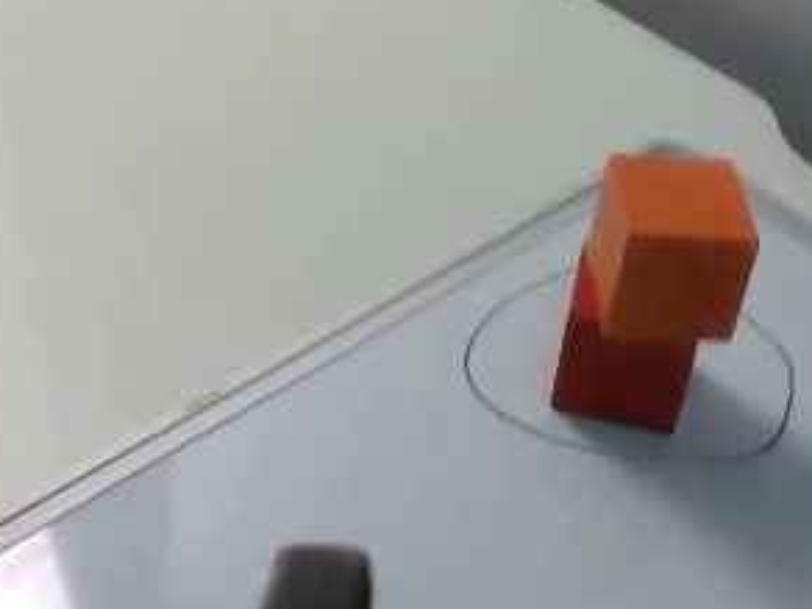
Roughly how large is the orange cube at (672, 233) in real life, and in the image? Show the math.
Real span ≈ 6.7 cm
Opposite edges: (672, 159), (672, 340)
Span in the image = 340 - 159 = 181 px
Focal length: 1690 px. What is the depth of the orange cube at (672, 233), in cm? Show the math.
Depth = focal length · real span / span in the image = 1690 · 6.7 / 181 = 62.6 cm
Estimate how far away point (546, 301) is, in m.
0.726
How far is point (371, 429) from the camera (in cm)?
65.8
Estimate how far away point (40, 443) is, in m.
0.645
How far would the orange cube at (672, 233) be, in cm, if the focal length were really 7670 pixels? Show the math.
Depth = focal length · real span / span in the image = 7670 · 6.7 / 181 = 283.9 cm
